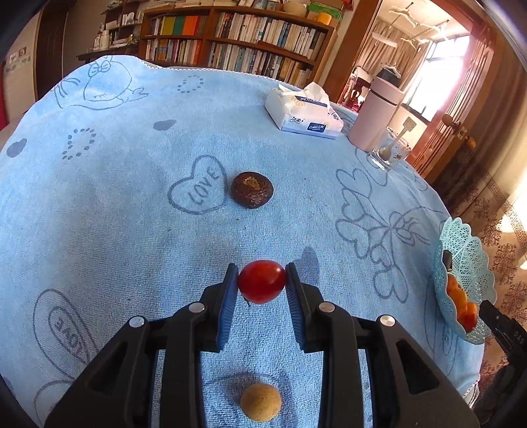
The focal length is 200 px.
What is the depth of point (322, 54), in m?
0.811
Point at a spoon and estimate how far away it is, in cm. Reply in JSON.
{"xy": [389, 152], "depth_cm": 33.7}
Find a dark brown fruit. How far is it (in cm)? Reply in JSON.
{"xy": [251, 190], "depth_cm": 18.1}
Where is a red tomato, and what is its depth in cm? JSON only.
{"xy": [261, 281], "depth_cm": 11.3}
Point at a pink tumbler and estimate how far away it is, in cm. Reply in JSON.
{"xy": [375, 113], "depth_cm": 30.5}
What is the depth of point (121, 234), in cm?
13.6
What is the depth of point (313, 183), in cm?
24.2
